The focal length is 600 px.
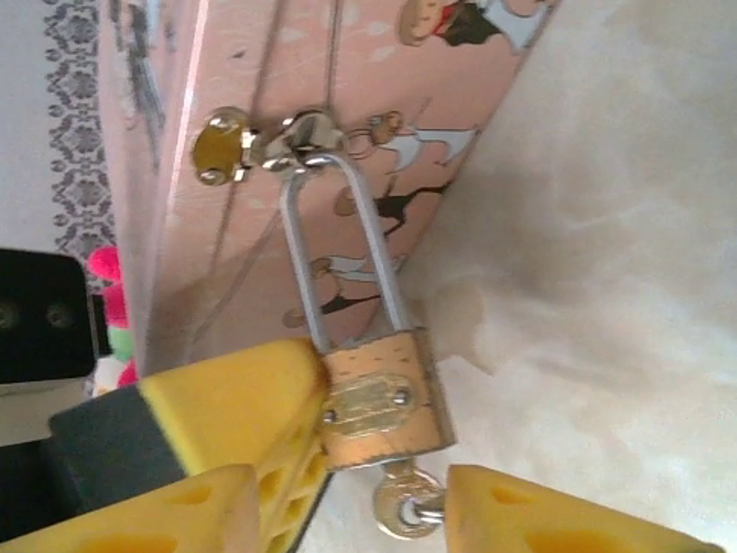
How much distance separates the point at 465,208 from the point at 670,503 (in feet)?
0.300

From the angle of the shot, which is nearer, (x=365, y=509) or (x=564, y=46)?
(x=564, y=46)

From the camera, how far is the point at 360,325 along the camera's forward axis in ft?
0.734

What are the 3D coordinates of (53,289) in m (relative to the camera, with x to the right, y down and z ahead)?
(-0.101, 0.004, 0.186)

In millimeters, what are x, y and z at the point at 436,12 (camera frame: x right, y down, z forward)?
(15, -56, 125)

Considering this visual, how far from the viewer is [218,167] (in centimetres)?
13.5

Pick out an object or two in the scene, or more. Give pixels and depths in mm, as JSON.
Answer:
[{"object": "padlock", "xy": [386, 400], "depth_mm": 116}, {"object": "key", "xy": [401, 506], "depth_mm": 115}, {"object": "tin", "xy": [257, 81], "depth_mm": 121}]

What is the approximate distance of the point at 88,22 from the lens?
645 millimetres

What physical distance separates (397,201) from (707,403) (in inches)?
3.67

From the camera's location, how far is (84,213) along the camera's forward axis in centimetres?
66.1

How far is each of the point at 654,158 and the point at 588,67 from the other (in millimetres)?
27

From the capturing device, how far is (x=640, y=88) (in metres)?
0.123

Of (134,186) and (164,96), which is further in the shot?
(134,186)

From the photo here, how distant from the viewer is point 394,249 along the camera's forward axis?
196 millimetres

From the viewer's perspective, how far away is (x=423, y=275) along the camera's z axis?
199mm

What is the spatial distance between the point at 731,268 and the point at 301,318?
131mm

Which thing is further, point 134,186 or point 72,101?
point 72,101

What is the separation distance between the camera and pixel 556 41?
14.1 cm
